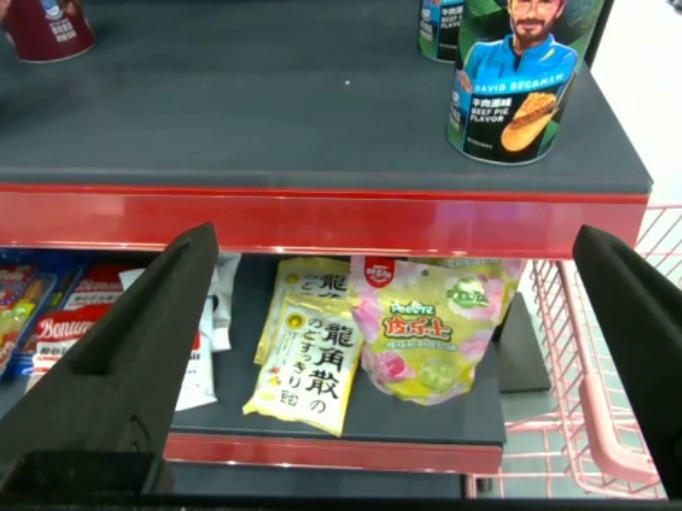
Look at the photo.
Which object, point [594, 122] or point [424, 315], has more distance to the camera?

point [424, 315]

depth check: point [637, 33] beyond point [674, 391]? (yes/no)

yes

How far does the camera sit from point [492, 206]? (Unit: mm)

267

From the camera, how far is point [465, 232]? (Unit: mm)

275

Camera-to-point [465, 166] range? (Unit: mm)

270

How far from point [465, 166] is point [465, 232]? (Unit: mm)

38

